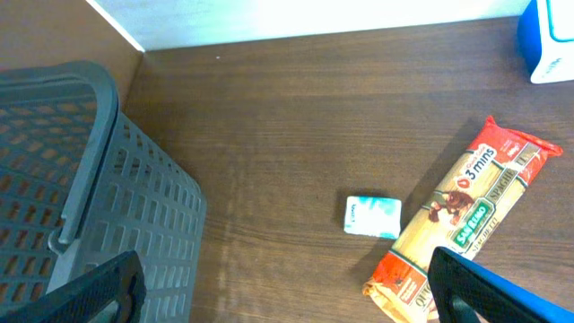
<question>Give me the depth of point (301, 222). Use m. No need to be exact. Tell me briefly.</question>
<answer>0.46 meters, roughly.</answer>
<question>Tell me how far into the scene point (25, 45) sits, measured from the camera. Use m. No need to be exact. Tell me briefly.</question>
<answer>Close to 0.48 meters.</answer>
<question>depth check: point (440, 81) vs point (389, 222), which is farther
Answer in a sentence.</question>
<answer>I'd go with point (440, 81).</answer>
<question>Camera-to-point (338, 67) range (m)? No need to be exact. Answer in a sentence.</question>
<answer>I'd estimate 0.56 meters.</answer>
<question>Tell me how far into the scene point (68, 190) sits, measured from the camera. Use m. No need to be exact. Tell me briefly.</question>
<answer>Looks like 0.49 meters.</answer>
